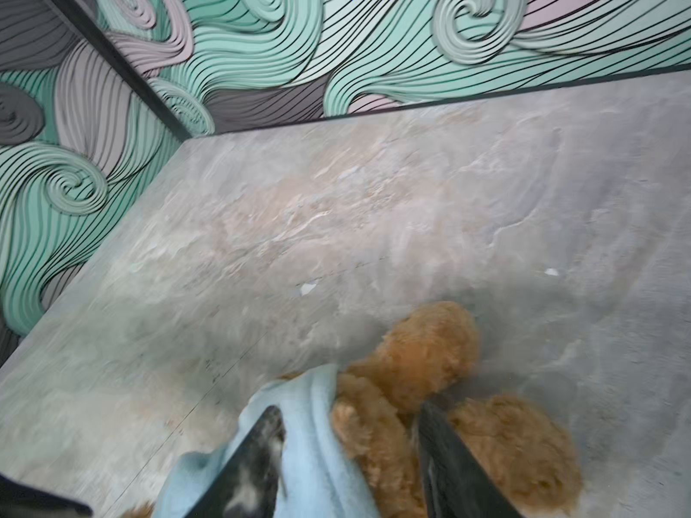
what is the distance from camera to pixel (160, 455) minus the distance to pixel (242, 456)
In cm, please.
by 24.1 cm
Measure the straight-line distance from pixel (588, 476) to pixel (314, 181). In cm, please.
My estimate is 41.8 cm.
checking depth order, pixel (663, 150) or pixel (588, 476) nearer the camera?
I'd say pixel (588, 476).
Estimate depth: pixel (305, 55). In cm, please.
50.4 cm, roughly.
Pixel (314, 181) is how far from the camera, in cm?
Roughly 45.8 cm.
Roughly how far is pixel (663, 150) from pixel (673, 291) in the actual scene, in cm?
~14.5 cm
